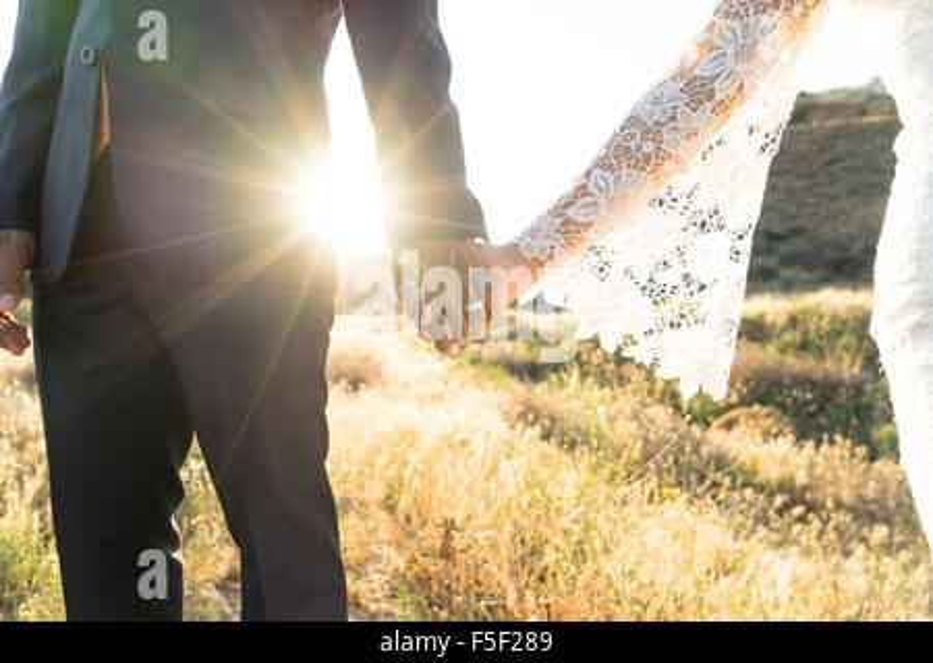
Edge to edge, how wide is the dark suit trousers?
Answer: 0.39 m
